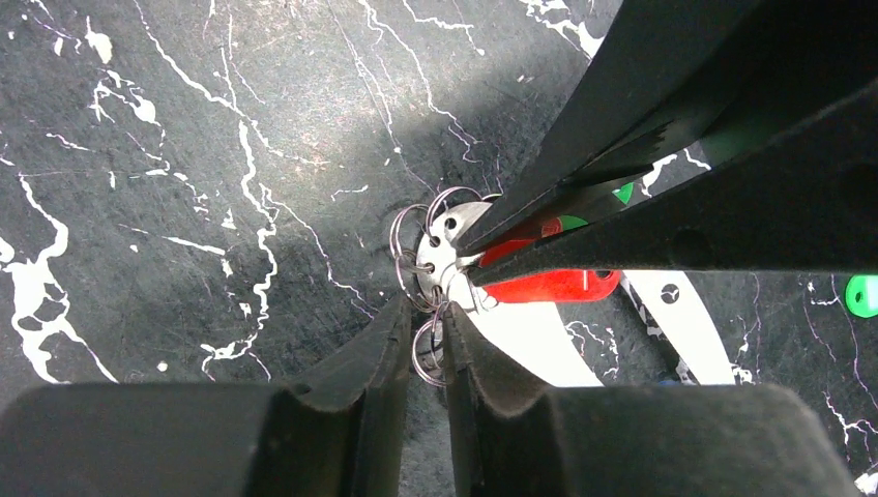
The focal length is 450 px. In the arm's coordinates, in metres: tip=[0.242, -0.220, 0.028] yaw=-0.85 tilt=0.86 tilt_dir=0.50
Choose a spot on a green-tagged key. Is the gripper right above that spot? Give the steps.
Green-tagged key: pixel (860, 292)
Going straight down, the gripper lands at: (415, 300)
Offset right in the image ~ 0.214 m
Offset up in the image ~ -0.005 m
Image right, in the arm's axes = (cos(yaw), sin(yaw)) = (cos(-0.85), sin(-0.85)) = (0.660, -0.751)
Image up, in the arm's axes = (-sin(yaw), cos(yaw)) = (0.751, 0.660)
Move = offset right * image right + offset up * image up = 0.214 * (0.660, -0.751) + (-0.005) * (0.751, 0.660) = (0.137, -0.164) m
Goal = tip + move = (0.242, -0.220) + (0.137, -0.164) = (0.379, -0.384) m
Distance to move = sqrt(0.137**2 + (-0.164)**2) = 0.214 m
Lined up (within 0.02 m)? 0.214 >= 0.02, so no
